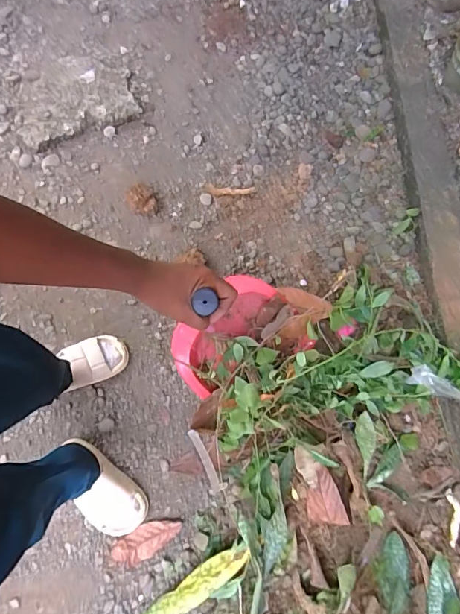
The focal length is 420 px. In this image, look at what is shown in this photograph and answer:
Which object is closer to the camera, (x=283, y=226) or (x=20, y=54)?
(x=283, y=226)

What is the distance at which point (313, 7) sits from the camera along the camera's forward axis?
1333mm

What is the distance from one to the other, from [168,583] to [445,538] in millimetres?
586

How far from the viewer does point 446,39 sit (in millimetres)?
1184

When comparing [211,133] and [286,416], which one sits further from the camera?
[211,133]

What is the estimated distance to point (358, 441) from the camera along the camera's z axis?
3.083ft

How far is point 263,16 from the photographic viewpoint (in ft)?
4.353

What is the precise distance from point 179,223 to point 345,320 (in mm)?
528

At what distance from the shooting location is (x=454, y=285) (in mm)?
1003

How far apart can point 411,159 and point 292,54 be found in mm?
542

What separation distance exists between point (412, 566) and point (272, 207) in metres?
0.897

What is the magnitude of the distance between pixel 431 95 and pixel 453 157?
0.208 m

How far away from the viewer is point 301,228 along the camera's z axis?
3.749ft

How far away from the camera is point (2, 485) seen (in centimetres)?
63.0

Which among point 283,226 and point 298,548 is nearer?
point 298,548

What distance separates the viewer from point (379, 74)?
4.075ft

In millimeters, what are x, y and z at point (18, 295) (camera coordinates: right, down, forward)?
(-533, -36, 1106)

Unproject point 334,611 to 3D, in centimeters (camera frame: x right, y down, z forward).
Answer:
(20.8, 58.8, 86.8)

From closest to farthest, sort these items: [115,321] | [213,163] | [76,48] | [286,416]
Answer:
[286,416] → [115,321] → [213,163] → [76,48]

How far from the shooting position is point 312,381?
3.109ft

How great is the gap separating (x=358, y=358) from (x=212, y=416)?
0.347 metres

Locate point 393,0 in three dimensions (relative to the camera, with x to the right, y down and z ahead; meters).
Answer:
(0.539, -1.012, 1.266)

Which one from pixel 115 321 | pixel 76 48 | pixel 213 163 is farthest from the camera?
pixel 76 48
